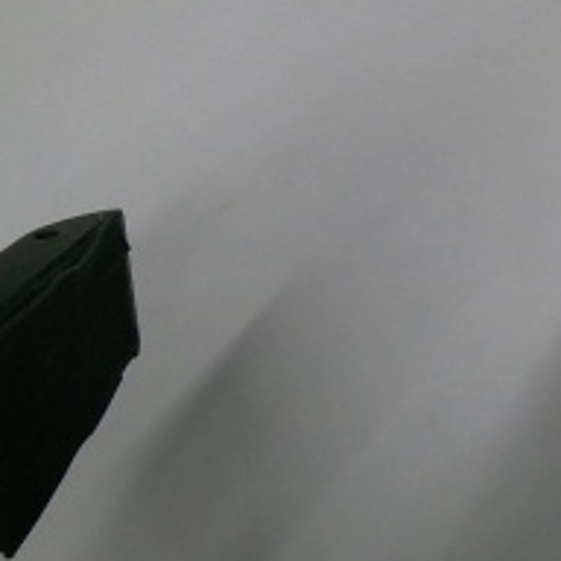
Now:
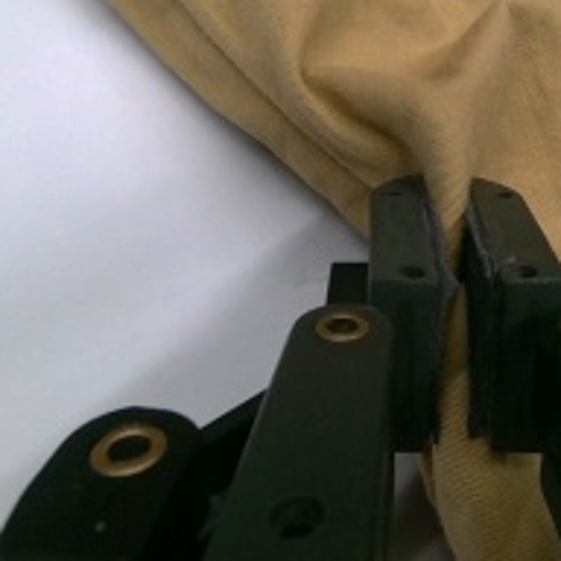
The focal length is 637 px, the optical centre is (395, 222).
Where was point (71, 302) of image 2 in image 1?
out of view
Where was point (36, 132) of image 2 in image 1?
out of view
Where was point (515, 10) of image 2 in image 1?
out of view
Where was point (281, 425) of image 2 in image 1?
on the gripper
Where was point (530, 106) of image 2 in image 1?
out of view
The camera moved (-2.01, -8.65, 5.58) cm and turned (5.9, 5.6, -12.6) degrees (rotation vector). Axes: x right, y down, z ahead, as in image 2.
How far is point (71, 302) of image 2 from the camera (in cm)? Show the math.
Same point in image 1: out of view, so can't triangulate
Depth ≈ 10.6 cm
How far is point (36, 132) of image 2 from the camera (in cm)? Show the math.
Same point in image 1: out of view, so can't triangulate
Depth ≈ 12.0 cm
